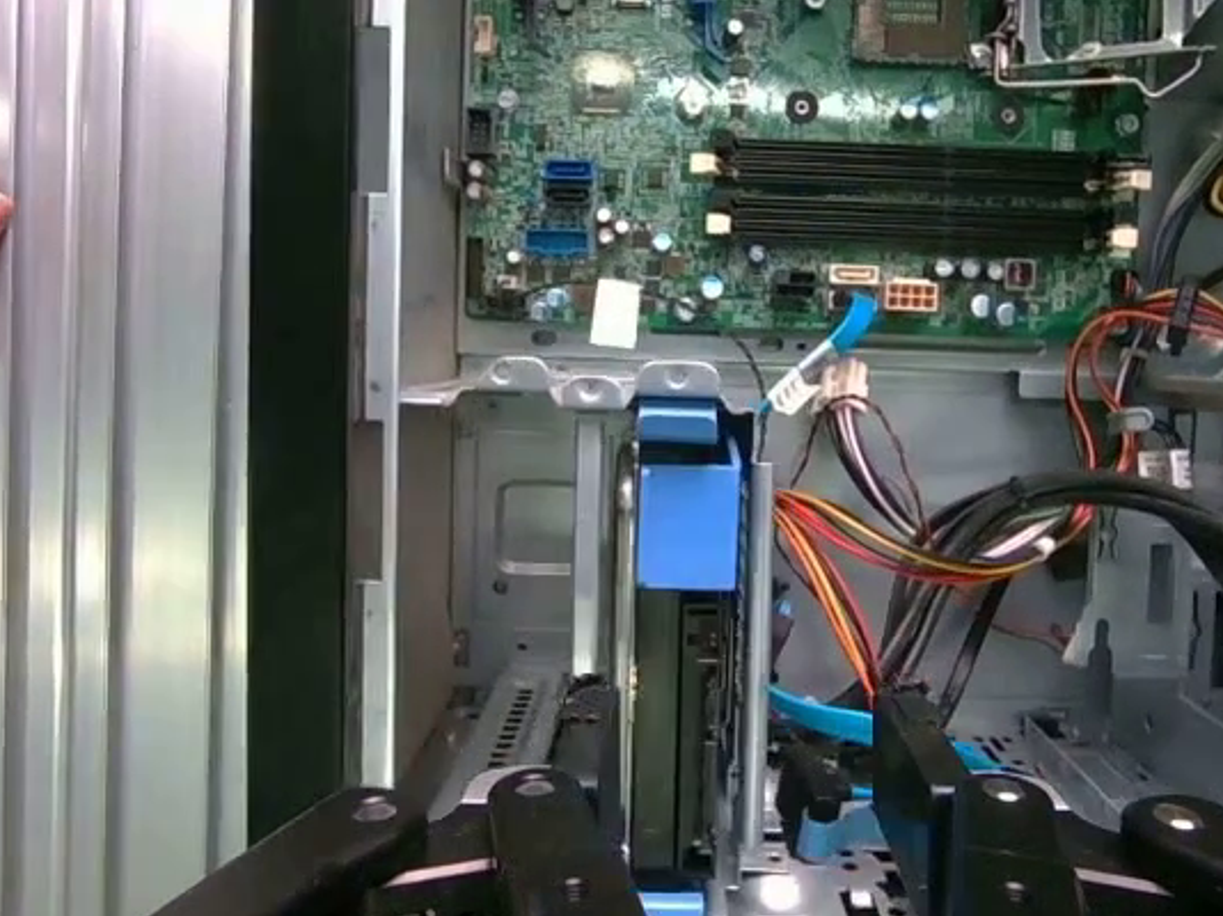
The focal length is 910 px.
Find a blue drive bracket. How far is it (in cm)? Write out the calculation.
Location: (688, 539)
Edge pixels: (690, 401), (690, 589)
Span in the image = 589 - 401 = 188 px
Real span ~ 4.0 cm
Distance from the camera = focal length * real span / span in the image = 910 * 4.0 / 188 = 19.4 cm
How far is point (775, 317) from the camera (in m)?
0.33
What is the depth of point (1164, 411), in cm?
31.2
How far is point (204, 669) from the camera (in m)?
0.35
